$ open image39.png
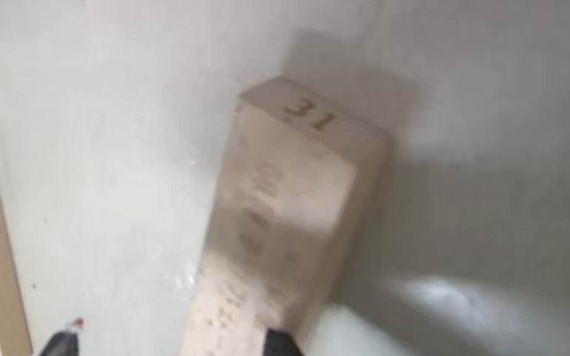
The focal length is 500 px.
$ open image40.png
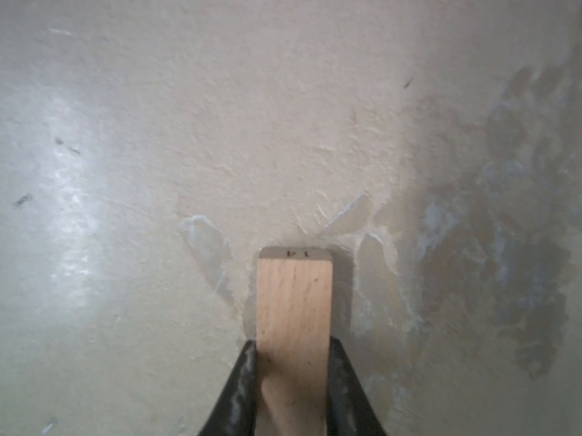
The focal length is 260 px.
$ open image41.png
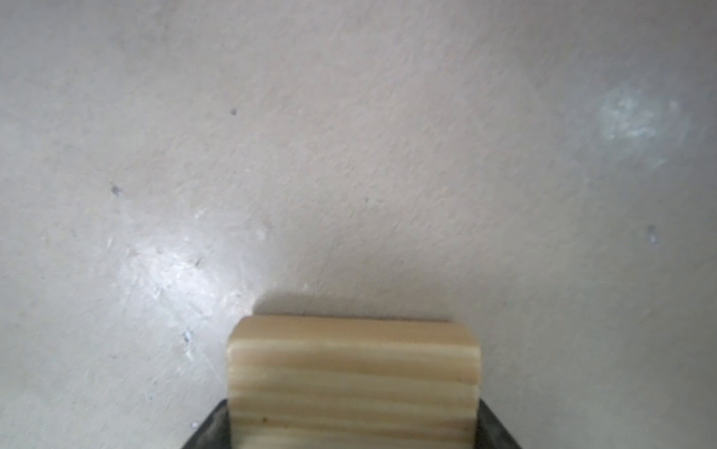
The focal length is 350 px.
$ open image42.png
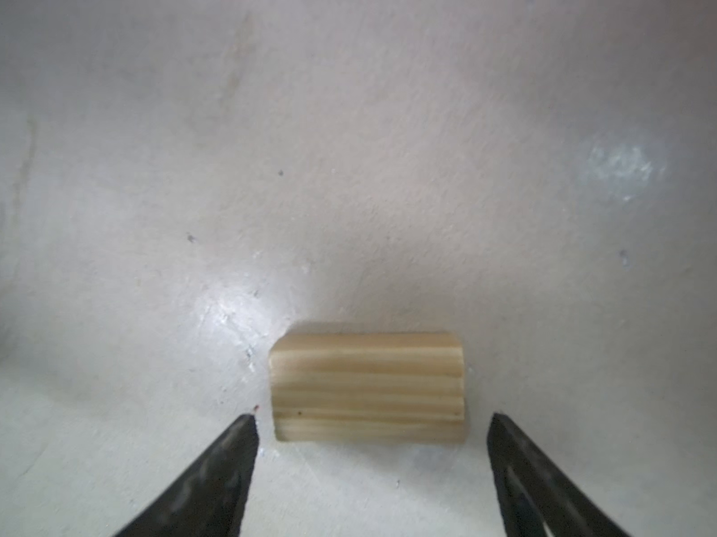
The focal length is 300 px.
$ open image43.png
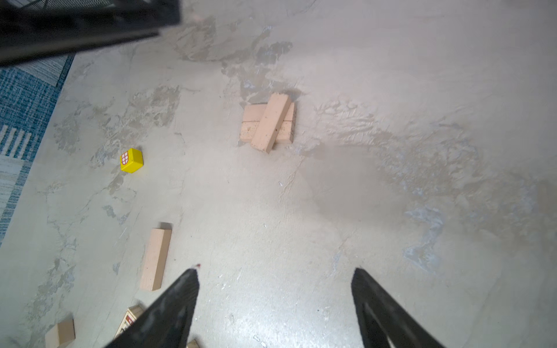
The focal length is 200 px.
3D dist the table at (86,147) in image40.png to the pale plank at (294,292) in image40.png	3.3 inches
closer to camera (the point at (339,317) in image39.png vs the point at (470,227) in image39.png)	the point at (470,227) in image39.png
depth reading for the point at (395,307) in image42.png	4.1 inches
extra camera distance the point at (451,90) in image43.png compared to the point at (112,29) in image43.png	5.4 inches
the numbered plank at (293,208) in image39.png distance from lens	3.7 inches
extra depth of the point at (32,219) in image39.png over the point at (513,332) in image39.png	3.5 inches
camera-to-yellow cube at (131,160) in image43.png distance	13.0 inches
